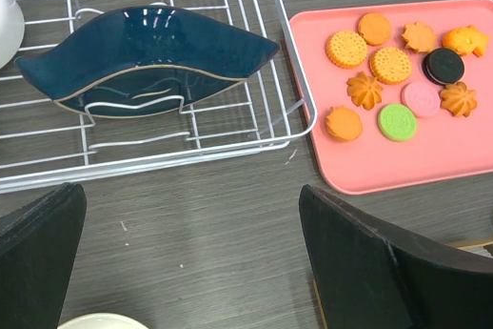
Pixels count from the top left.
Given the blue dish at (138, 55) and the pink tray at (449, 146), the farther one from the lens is the pink tray.
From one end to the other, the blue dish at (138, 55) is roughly 18.2 centimetres.
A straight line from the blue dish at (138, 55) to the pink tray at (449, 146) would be 36.8 centimetres long.
